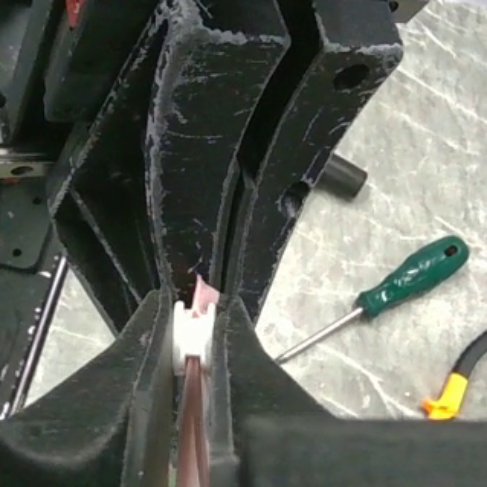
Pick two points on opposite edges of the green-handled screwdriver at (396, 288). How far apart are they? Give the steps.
Actual span ~ 14.4 cm
Edges: (292, 358), (465, 243)
Span in the image = sqrt((465 - 292)**2 + (358 - 243)**2) = 208 px
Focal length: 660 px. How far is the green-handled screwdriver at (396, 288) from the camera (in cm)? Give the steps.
Depth = focal length * actual span / span in the image = 660 * 14.4 / 208 = 45.7 cm
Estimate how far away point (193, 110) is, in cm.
12.1
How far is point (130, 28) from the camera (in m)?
0.119
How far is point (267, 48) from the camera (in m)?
0.115
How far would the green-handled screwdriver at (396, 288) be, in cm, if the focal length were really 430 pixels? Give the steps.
Depth = focal length * actual span / span in the image = 430 * 14.4 / 208 = 29.8 cm
